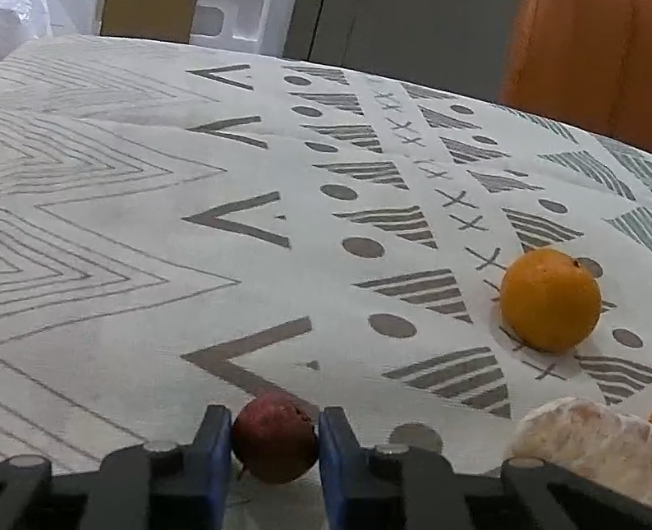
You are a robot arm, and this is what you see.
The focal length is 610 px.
[request] How far is point (580, 39) from where the picture was taken? Answer in cm.
[reply] 68 centimeters
[request] What depth does the camera see point (542, 51) at? Answer in cm.
[reply] 63 centimeters
[request] Is the distance from the camera to point (577, 148) greater than the distance to point (649, 378)?
[reply] yes
[request] Relative to the camera, is point (286, 23) farther off than point (491, 429)?
[reply] yes
[request] what depth is point (158, 322) at
Answer in cm.
[reply] 20 centimeters
